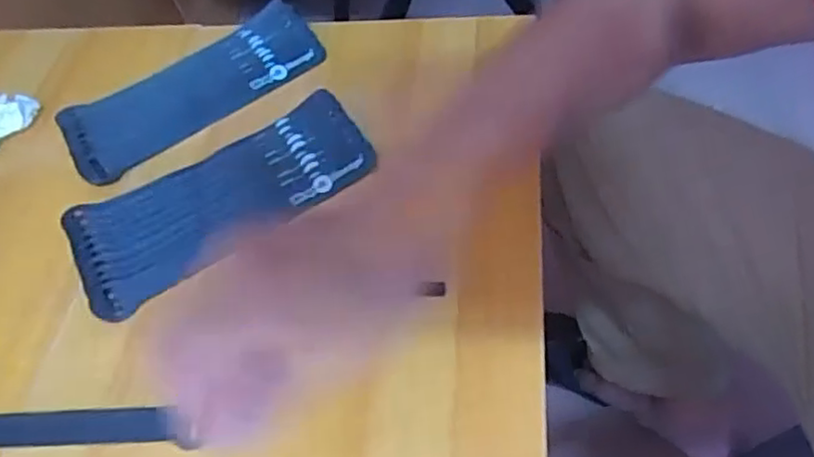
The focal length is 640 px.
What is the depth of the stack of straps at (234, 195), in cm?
44.2
